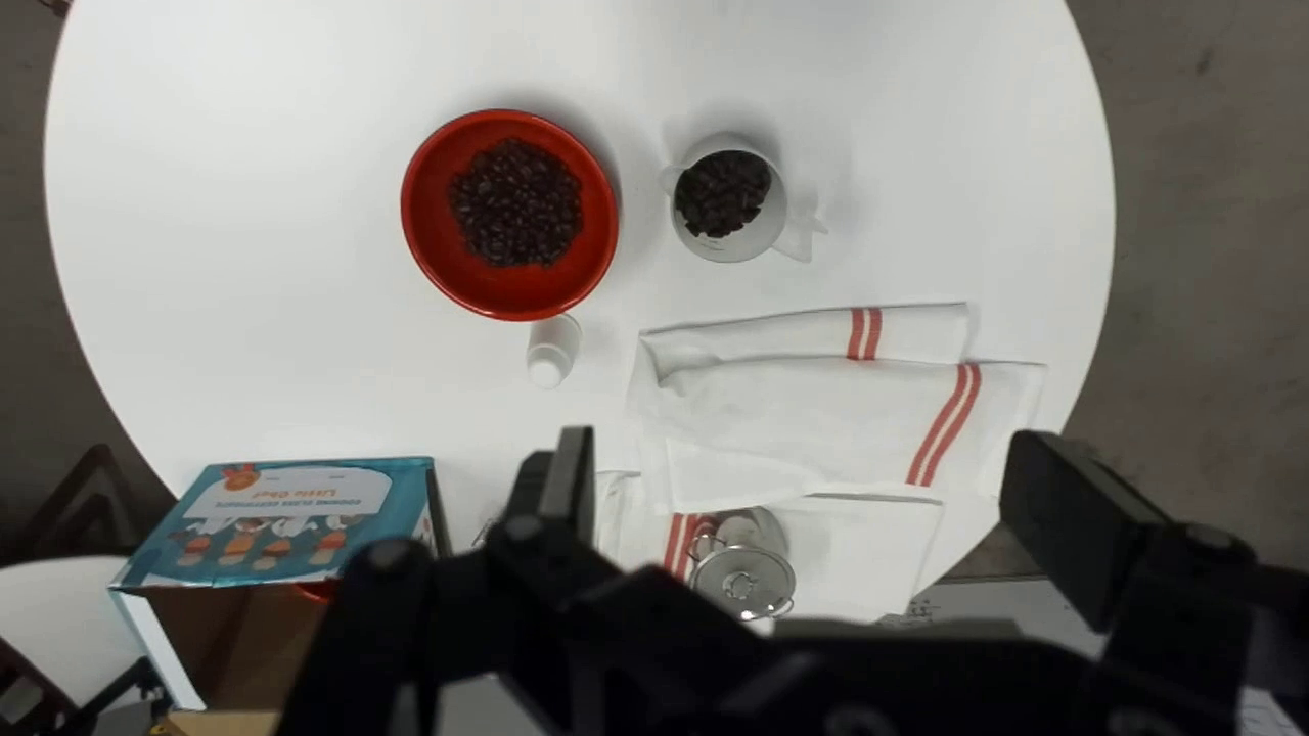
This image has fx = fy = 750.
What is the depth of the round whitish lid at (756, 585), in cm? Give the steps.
Actual size ≈ 8.8 cm
Endpoints: (703, 559), (790, 603)
Size in pixels = √((790 - 703)² + (603 - 559)²) = 97 px
Depth = focal length · actual size / size in pixels = 750 · 8.8 / 97 = 68.0 cm
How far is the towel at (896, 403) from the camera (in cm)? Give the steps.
Actual size ≈ 36.1 cm
Endpoints: (637, 418), (1038, 395)
Size in pixels = √((1038 - 637)² + (418 - 395)²) = 402 px
Depth = focal length · actual size / size in pixels = 750 · 36.1 / 402 = 67.4 cm
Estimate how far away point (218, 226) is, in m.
0.620
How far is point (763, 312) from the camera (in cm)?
65.0
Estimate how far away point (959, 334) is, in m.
0.648
